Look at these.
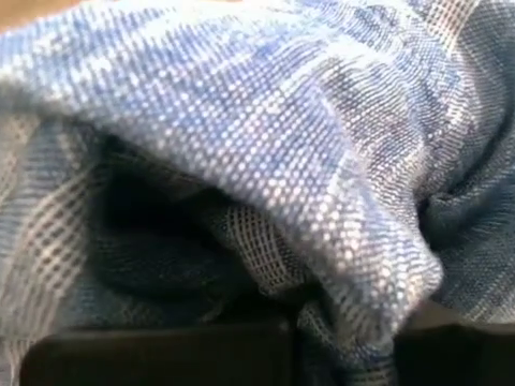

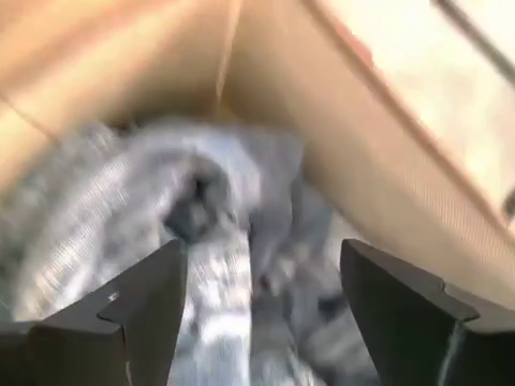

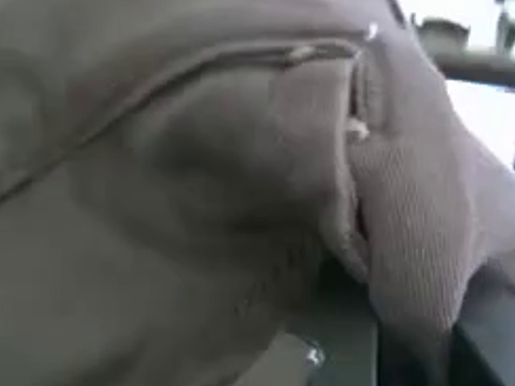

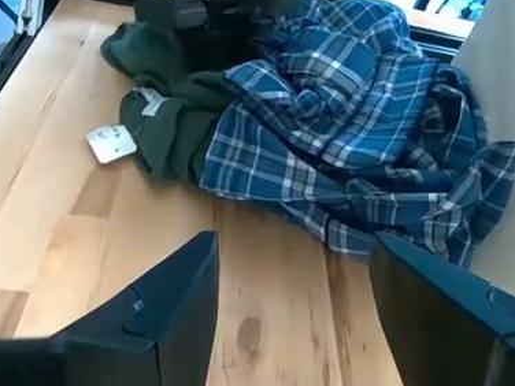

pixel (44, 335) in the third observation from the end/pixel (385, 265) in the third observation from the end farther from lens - Pixel (385, 265) in the third observation from the end
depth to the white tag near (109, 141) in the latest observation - 42 cm
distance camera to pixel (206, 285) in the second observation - 17 cm
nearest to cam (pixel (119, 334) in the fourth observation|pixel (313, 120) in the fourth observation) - Pixel (119, 334) in the fourth observation
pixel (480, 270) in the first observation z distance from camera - 9 cm
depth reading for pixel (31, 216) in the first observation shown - 6 cm
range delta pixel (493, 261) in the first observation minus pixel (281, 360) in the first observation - 5 cm
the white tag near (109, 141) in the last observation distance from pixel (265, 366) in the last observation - 25 cm
